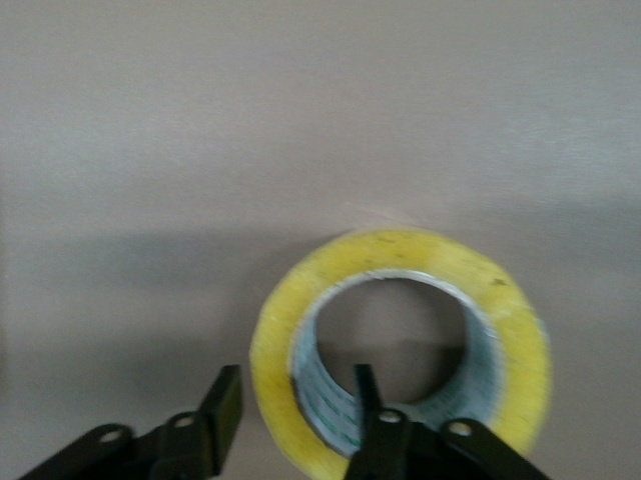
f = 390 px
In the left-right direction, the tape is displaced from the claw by 75mm to the right.
